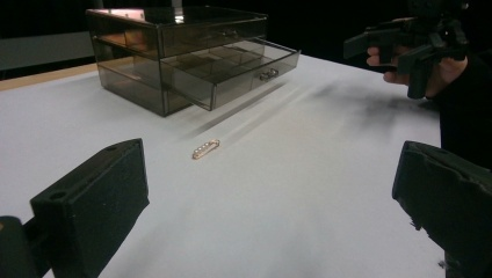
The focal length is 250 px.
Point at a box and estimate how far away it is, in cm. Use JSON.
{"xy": [185, 56], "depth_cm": 29.8}
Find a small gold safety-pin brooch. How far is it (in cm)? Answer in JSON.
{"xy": [212, 144], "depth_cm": 27.0}
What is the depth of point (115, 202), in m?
0.071
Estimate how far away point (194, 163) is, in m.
0.240
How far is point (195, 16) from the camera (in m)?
0.339
